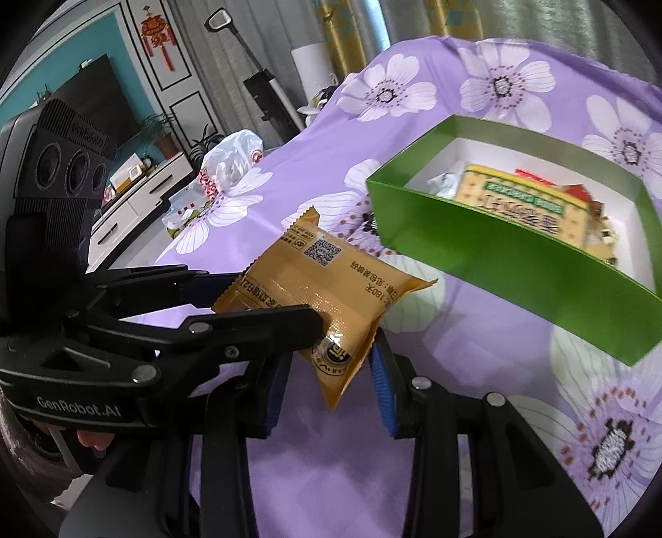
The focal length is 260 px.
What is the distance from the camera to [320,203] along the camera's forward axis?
1.000 feet

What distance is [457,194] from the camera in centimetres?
16.0

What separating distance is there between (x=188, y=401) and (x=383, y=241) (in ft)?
0.655

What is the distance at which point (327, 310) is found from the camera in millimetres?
106

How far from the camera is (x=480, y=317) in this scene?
15.9cm

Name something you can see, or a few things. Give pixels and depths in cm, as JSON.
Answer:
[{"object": "cracker pack", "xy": [526, 203], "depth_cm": 12.7}]

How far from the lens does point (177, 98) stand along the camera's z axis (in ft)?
4.990

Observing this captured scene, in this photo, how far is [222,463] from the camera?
42 mm

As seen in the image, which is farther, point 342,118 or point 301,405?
point 342,118

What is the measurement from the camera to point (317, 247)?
0.122 m

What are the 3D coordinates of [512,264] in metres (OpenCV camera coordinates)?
(0.117, -0.004, 0.136)

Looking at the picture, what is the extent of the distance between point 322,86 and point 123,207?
1653 millimetres

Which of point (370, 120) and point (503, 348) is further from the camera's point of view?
point (370, 120)

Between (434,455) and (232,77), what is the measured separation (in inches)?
84.34

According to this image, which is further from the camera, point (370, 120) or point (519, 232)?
point (370, 120)

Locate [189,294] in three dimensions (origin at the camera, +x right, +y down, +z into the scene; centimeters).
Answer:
(-7.8, 1.3, 12.2)

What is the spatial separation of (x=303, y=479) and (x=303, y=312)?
112mm

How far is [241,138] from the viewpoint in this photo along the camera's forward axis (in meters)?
0.691
